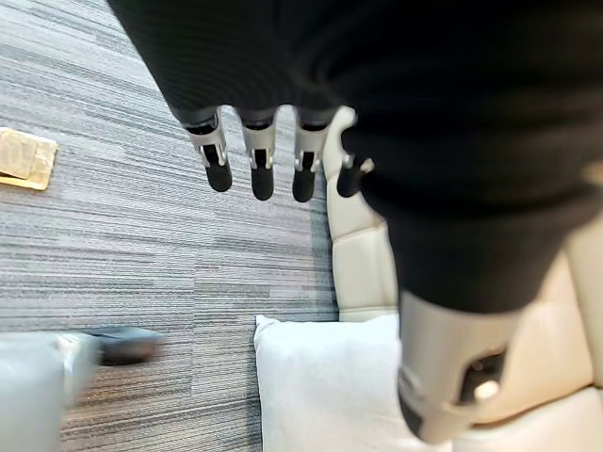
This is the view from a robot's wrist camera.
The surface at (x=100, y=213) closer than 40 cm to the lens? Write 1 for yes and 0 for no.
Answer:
0
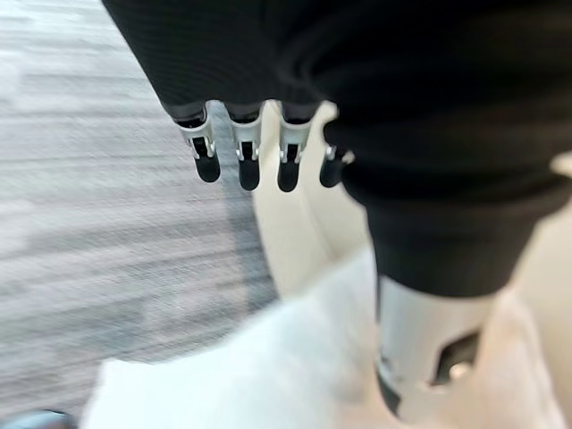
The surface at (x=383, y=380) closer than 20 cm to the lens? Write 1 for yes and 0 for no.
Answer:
1
